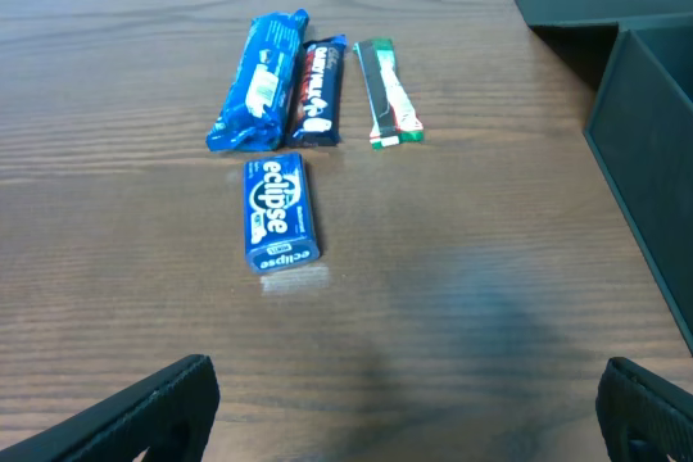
With the gripper held fixed, is a leftward move what the blue Eclipse pack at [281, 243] needs to line up with it? Answer yes or no.
Answer:
no
Is the shortest distance from the gum packet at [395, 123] to the gripper's pointing ray greater than 2.1 cm? Answer yes or no.
Answer:
no
The blue Eclipse pack won't move. To reach it, does the gum packet go up or down in the image?
Answer:
down
Does moving the gripper forward 30 cm result in the fingertips stopping short of the blue Eclipse pack? Answer yes or no.
Answer:
no
